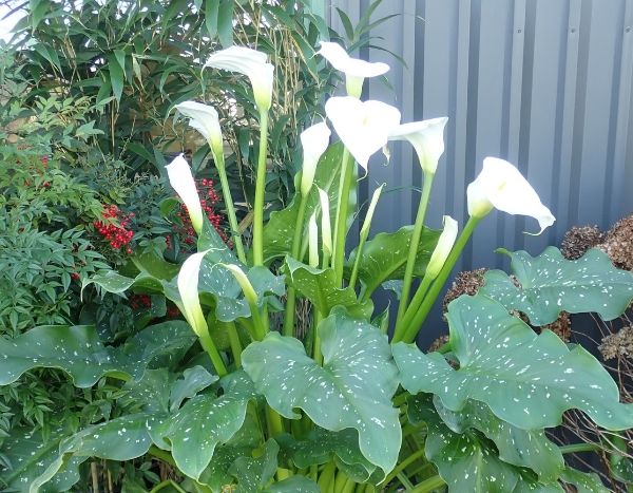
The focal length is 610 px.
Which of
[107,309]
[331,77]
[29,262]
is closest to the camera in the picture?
[29,262]

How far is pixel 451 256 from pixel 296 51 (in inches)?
30.2

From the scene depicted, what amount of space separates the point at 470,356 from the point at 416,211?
0.86 m

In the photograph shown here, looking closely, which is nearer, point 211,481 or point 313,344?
point 211,481

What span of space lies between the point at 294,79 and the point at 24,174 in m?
0.82

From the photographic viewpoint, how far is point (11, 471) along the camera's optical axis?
1.22 m

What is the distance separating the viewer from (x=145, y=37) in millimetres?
1552

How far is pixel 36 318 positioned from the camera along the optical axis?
4.20 ft

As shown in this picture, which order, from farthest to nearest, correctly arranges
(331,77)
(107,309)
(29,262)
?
(331,77) → (107,309) → (29,262)

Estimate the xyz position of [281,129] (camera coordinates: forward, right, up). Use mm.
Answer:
(1626, -94, 313)

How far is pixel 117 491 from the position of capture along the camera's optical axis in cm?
155

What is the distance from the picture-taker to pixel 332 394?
3.37 ft

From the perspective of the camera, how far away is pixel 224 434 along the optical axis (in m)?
1.01

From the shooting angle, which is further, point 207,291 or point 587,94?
point 587,94

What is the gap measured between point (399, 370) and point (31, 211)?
29.6 inches

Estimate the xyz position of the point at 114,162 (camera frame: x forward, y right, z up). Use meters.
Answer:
(1.42, -0.47, 0.20)

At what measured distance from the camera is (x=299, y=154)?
5.60ft

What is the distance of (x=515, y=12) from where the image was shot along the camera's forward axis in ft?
5.98

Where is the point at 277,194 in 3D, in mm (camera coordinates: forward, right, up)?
(1766, -112, 150)

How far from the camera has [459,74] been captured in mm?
1856

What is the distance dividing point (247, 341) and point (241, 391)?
29cm

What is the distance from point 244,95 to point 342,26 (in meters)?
0.48
